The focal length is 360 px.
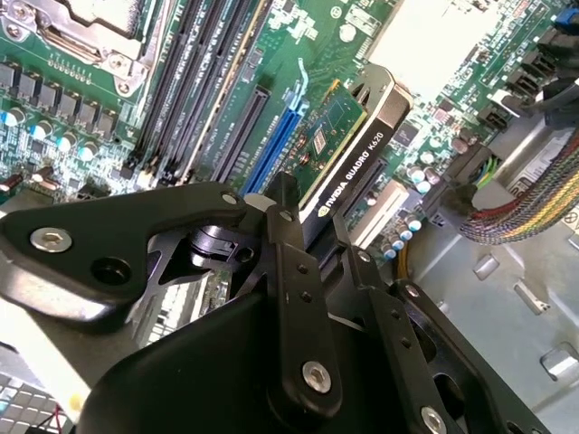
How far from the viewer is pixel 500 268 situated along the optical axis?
18.4cm

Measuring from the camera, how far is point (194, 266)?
0.104 metres

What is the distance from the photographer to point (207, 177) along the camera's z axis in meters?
0.224

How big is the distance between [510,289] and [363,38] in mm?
148

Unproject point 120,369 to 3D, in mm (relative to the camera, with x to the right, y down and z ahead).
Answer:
(-27, 24, 56)

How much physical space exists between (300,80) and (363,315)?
0.473 ft

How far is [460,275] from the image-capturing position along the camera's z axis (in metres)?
0.206

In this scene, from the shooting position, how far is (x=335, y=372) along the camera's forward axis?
0.066 meters

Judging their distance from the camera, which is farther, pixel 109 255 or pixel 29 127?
pixel 29 127

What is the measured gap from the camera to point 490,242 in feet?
0.536

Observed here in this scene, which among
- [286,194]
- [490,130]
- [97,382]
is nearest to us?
[97,382]

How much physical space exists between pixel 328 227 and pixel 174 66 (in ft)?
0.413

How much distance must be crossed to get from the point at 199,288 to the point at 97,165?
101mm

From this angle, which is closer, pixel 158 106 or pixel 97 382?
pixel 97 382

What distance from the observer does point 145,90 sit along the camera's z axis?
0.196 meters

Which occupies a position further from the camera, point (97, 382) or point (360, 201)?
point (360, 201)

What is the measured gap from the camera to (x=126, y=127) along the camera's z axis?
0.677 feet

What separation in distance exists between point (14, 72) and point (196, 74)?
0.094 metres

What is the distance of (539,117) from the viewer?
0.638ft

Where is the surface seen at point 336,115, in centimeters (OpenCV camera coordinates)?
(1.8, -3.8, 13.6)

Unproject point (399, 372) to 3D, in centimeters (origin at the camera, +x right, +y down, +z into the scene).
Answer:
(2.2, 3.2, 7.2)

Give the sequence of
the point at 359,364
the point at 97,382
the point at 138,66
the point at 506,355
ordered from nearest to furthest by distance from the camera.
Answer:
the point at 97,382
the point at 359,364
the point at 506,355
the point at 138,66

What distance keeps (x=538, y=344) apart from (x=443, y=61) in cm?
14.4
